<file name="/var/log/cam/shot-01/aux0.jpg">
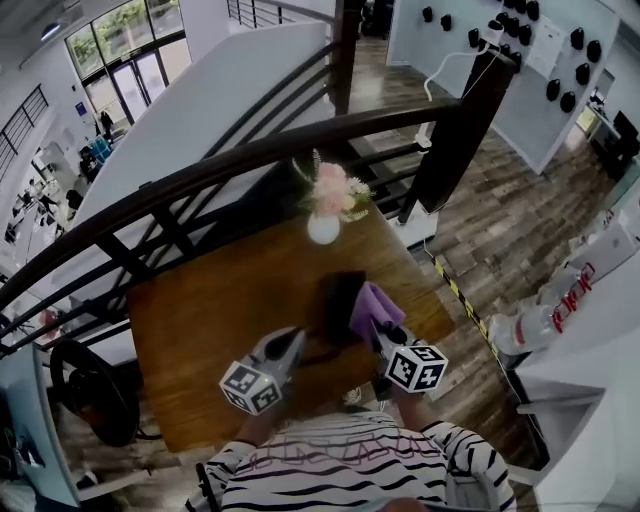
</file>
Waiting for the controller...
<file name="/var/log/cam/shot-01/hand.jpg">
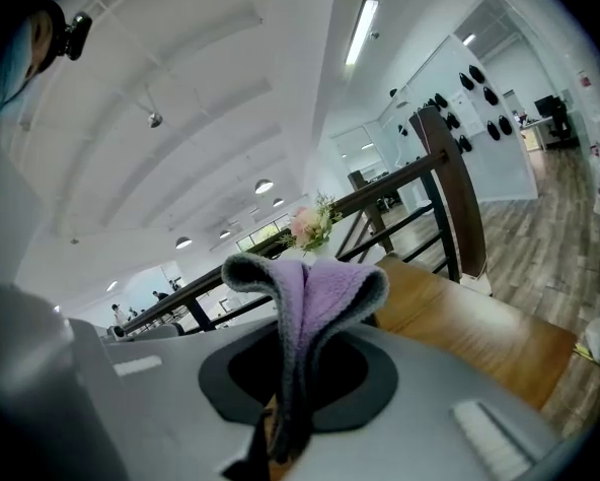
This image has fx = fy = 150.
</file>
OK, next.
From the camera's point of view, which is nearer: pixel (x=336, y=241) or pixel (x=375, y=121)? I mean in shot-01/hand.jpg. pixel (x=336, y=241)
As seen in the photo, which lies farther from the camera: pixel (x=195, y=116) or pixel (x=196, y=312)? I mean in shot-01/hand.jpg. pixel (x=195, y=116)
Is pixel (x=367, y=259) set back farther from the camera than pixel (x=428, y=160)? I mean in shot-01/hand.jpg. yep
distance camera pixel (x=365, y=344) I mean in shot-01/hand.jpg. about 0.06 m
